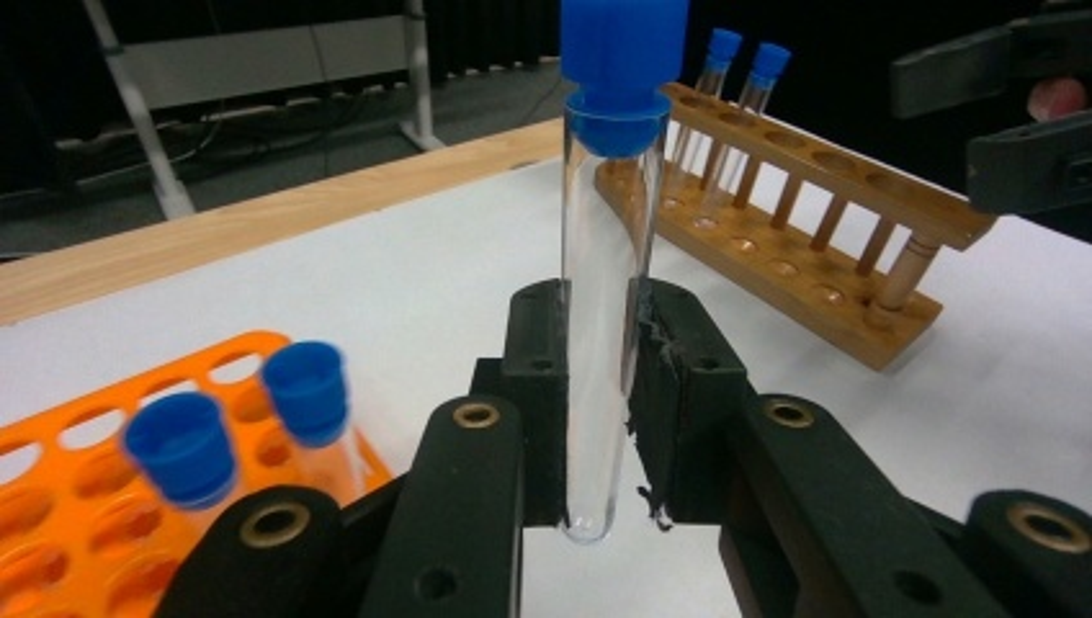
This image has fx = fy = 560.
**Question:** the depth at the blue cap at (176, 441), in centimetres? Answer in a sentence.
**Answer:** The blue cap at (176, 441) sits 9.9 centimetres from the camera.

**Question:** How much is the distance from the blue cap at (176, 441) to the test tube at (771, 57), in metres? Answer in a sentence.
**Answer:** Going straight from the blue cap at (176, 441) to the test tube at (771, 57) covers 0.314 metres.

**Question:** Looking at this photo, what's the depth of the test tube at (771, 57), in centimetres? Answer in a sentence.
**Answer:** Along the camera's viewing axis, the test tube at (771, 57) is 29.7 centimetres out.

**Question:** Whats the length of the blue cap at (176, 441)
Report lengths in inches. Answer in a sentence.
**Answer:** The actual length of the blue cap at (176, 441) is close to 0.9 inches.

